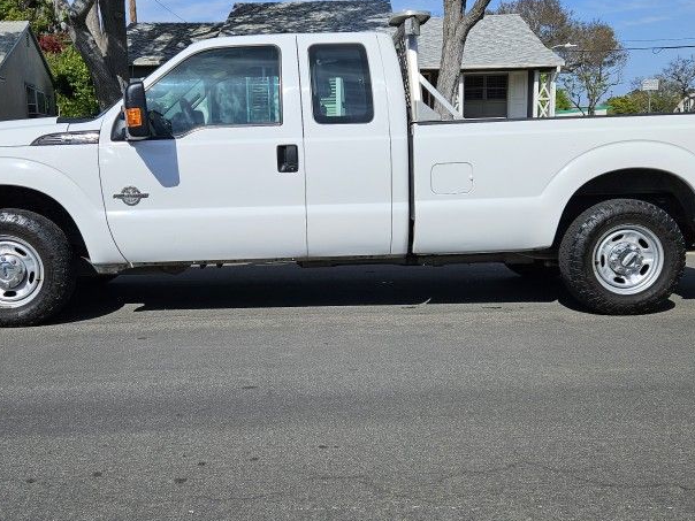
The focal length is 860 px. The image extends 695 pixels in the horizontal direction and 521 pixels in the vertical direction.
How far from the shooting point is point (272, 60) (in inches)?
244

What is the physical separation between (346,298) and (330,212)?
128 cm

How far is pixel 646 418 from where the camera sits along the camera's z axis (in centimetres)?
431

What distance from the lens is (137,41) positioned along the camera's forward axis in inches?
1007

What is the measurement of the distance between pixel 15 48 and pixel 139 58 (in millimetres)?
4855

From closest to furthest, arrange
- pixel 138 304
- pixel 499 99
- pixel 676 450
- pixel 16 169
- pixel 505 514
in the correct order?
pixel 505 514 → pixel 676 450 → pixel 16 169 → pixel 138 304 → pixel 499 99

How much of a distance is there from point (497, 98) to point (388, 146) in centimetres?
2129

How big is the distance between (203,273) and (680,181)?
4591 mm

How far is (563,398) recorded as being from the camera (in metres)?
4.62

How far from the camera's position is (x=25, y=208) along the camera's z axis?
633 centimetres

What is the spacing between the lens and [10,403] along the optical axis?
15.1ft

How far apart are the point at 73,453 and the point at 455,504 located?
174 cm

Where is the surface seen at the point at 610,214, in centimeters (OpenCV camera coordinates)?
(193, -34, 637)

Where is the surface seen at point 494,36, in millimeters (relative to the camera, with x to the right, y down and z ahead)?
(4558, -6988, 26748)

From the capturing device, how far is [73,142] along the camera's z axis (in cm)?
605

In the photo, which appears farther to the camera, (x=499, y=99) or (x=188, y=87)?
(x=499, y=99)

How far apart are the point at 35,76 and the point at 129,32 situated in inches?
190

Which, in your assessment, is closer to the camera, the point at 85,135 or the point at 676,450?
the point at 676,450

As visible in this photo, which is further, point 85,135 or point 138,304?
point 138,304

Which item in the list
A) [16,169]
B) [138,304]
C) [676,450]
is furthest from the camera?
[138,304]

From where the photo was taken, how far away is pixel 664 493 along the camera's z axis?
11.3 ft

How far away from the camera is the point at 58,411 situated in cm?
446

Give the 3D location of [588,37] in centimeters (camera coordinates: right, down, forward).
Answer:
(1487, -1380, 5325)
